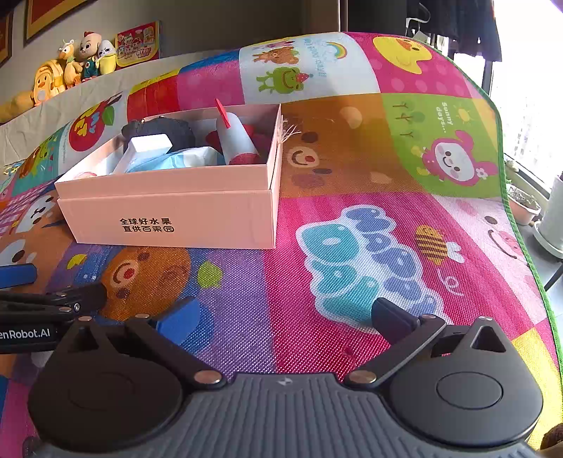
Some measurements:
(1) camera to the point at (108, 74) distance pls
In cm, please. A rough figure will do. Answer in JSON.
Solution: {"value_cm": 79}
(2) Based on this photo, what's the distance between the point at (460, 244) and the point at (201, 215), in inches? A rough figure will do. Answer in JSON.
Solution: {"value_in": 9}
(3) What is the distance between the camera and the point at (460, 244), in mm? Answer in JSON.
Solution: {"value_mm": 202}
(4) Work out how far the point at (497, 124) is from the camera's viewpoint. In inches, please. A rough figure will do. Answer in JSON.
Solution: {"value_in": 13}
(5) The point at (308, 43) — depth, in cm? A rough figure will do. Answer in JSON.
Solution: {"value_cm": 35}
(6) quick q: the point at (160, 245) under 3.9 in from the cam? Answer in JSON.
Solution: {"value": false}
